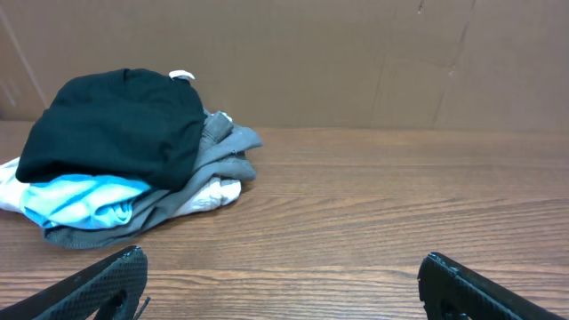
Must the jaws be moved left so they line up with the garment @ (84, 201)? Yes.
How far must I push the gripper forward so the fingertips line up with the garment @ (84, 201)? No need to be exact. Roughly 166 mm.
The black cloth @ (119, 127) within 400 mm of the fingers' ends? Yes.
